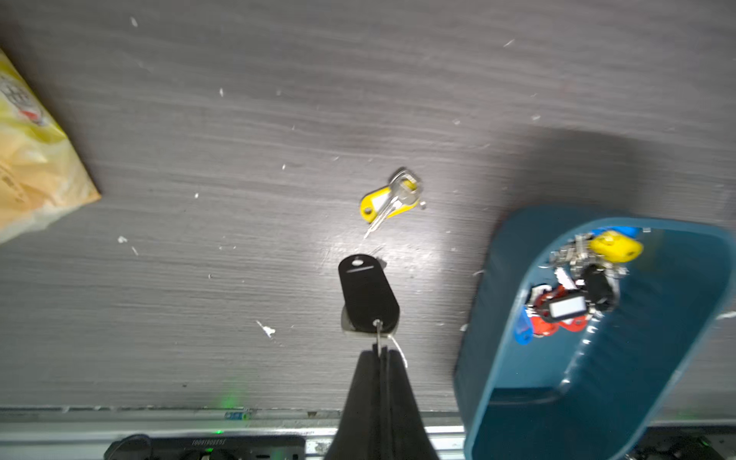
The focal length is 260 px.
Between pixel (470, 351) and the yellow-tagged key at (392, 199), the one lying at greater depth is pixel (470, 351).
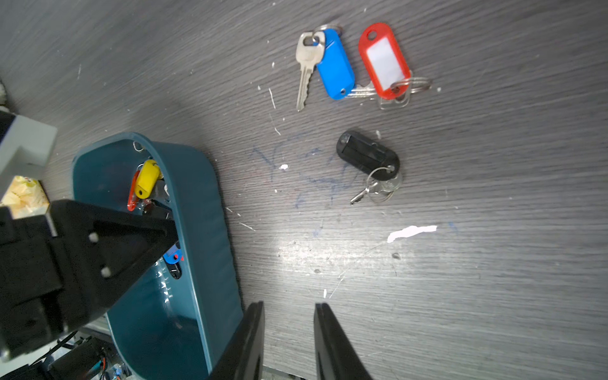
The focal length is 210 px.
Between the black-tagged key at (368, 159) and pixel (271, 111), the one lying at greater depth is pixel (271, 111).
